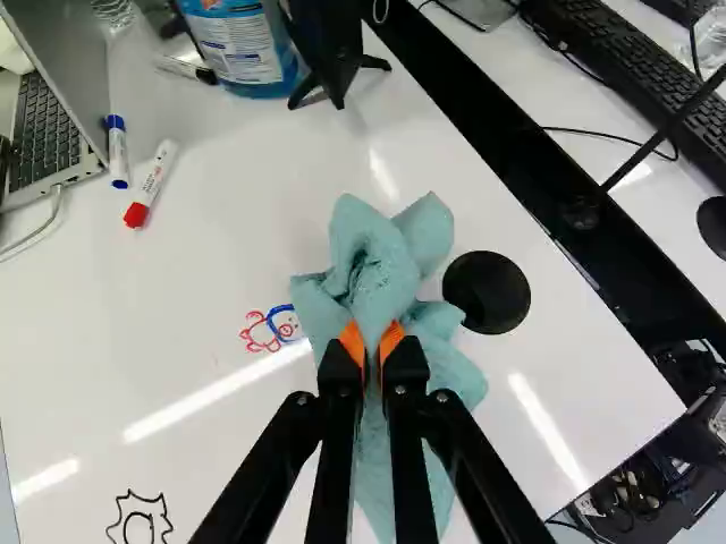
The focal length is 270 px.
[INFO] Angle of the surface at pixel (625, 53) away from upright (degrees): 86
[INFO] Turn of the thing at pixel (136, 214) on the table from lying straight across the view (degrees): 78
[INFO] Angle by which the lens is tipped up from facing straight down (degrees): 20
